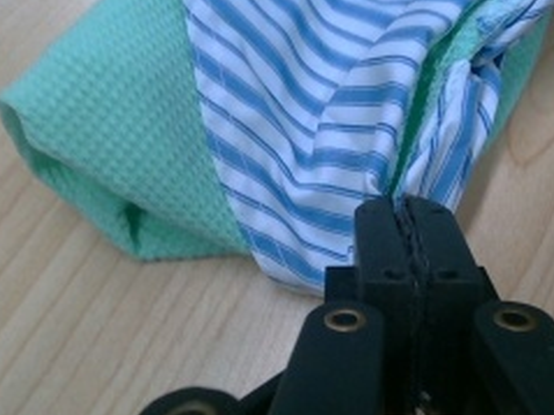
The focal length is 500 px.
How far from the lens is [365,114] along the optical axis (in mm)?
112

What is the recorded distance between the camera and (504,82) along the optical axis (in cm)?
13.5

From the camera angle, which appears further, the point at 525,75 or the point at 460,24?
the point at 525,75

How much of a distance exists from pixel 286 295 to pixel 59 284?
0.063m

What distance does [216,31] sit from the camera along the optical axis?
0.137 m

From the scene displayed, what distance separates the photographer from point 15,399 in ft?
0.442

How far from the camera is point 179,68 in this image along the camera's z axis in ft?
0.440

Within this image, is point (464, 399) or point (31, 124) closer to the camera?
point (464, 399)

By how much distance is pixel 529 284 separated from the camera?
0.119 metres

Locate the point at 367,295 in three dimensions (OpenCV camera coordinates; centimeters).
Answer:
(1.4, 1.4, 7.6)

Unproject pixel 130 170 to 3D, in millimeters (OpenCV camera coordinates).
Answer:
(-34, -9, 127)

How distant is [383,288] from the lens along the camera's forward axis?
7.5cm

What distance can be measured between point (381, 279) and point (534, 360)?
0.025 m

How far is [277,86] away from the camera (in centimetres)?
12.6

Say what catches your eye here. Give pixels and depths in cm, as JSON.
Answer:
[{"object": "green cloth", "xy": [103, 107], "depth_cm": 12.6}]

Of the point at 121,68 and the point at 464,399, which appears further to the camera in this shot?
the point at 121,68
